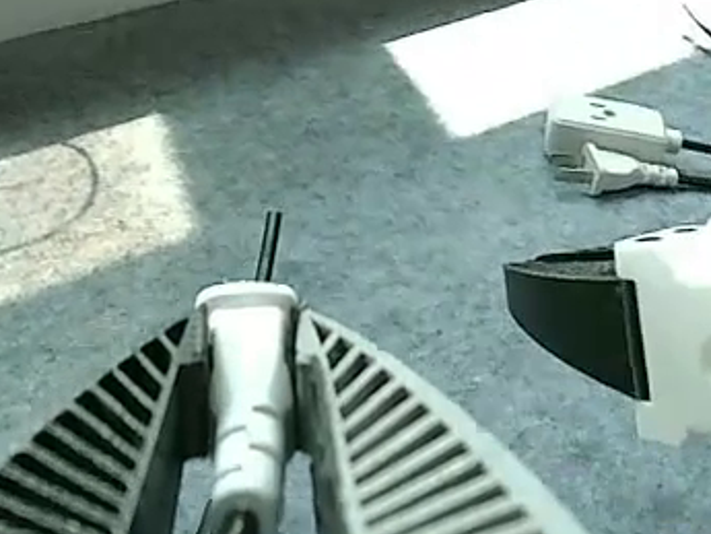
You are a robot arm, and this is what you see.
The spot at pixel [147, 23] nearer to the lens than the spot at pixel [633, 324]? True or false?
Answer: False
depth of the spot at pixel [306, 267]
No need to be exact.
Answer: The z-distance from the camera to the spot at pixel [306, 267] is 14 inches.
Checking: how far is the spot at pixel [93, 502] from my camera right now? No need to be exact.
Answer: The spot at pixel [93, 502] sits 4 inches from the camera.
What's the camera's distance to the spot at pixel [689, 502]? No need to be exact.
Answer: The distance between the lens and the spot at pixel [689, 502] is 11 inches.
farther from camera: the spot at pixel [254, 337] or the spot at pixel [108, 260]?
Answer: Looking at the spot at pixel [254, 337] and the spot at pixel [108, 260], the one further back is the spot at pixel [108, 260].
What's the spatial distance between the spot at pixel [147, 23] and the spot at pixel [306, 267]? No need to be exact.
Answer: Measured point to point, the spot at pixel [147, 23] and the spot at pixel [306, 267] are 9 inches apart.
